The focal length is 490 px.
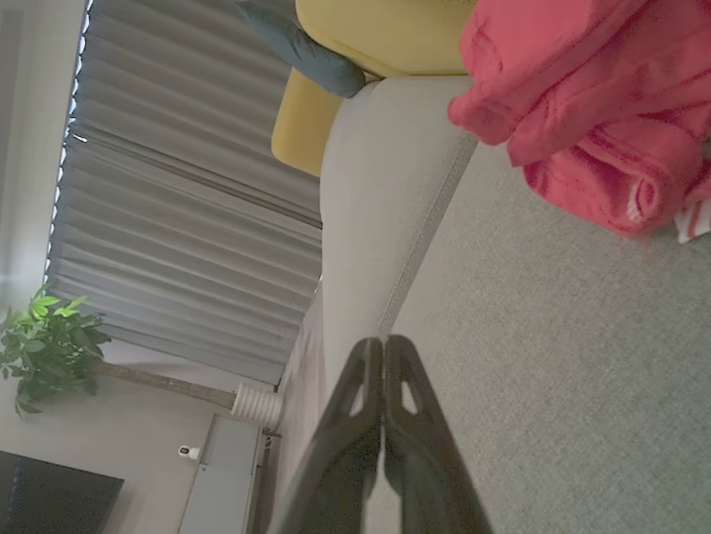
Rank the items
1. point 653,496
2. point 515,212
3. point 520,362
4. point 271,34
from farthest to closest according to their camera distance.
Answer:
point 271,34, point 515,212, point 520,362, point 653,496

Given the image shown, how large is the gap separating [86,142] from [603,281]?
4144 mm

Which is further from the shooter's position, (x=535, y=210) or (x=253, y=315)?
(x=253, y=315)

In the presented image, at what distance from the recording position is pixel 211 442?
9.935 feet

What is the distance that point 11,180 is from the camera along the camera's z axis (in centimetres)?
369.6

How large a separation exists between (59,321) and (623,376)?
3.869 metres

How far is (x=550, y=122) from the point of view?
16.8cm

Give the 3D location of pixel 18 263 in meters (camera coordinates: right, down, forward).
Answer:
(-2.648, -0.022, 3.941)

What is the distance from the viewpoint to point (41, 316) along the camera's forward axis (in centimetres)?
335.5

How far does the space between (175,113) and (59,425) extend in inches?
89.08

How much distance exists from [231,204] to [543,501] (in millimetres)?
3875

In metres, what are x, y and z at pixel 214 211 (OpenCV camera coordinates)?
(-1.087, -0.419, 3.900)

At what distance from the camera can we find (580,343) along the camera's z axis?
193mm

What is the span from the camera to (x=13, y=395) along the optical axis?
3.244 metres

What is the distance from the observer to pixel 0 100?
130.74 inches

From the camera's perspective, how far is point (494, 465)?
21.9 centimetres

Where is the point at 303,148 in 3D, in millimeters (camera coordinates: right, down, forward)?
(-295, -680, 2925)

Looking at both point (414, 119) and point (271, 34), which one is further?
point (271, 34)

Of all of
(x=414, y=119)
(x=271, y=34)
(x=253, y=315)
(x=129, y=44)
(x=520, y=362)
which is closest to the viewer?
(x=520, y=362)

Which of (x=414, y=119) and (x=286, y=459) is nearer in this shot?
(x=414, y=119)

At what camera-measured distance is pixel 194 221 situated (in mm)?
3913

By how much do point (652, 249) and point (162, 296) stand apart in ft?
14.078

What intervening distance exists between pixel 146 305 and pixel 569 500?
4.355 m
